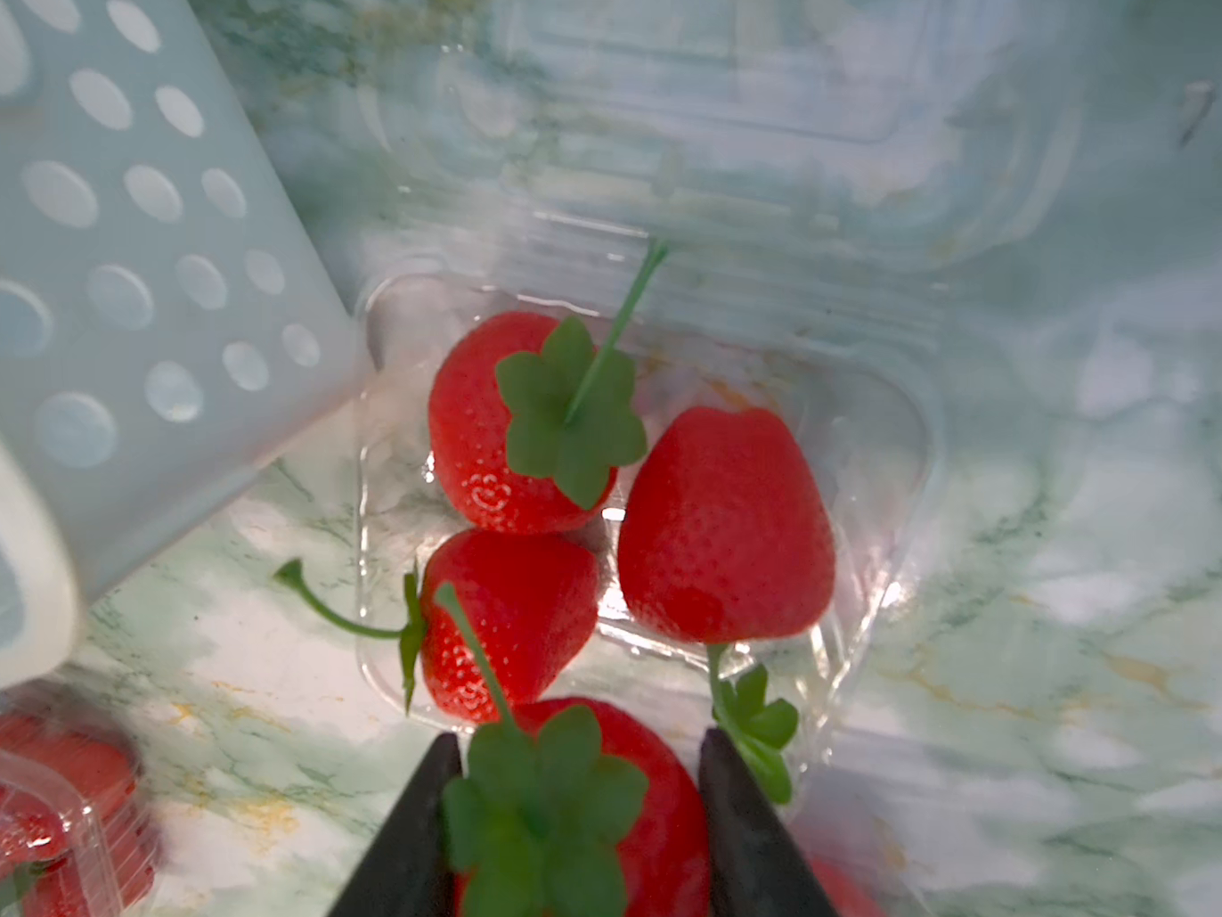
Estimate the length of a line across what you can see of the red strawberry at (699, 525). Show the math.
Physical size ~ 3.5 cm
Edges: (622, 525), (829, 525)
Apparent size = 829 - 622 = 207 px
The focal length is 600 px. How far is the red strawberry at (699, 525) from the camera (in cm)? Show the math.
Distance = focal length * physical size / apparent size = 600 * 3.5 / 207 = 10.1 cm
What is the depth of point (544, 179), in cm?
11.9
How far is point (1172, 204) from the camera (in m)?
0.096
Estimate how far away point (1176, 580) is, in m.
0.113
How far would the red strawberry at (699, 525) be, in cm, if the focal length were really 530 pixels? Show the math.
Distance = focal length * physical size / apparent size = 530 * 3.5 / 207 = 9.0 cm
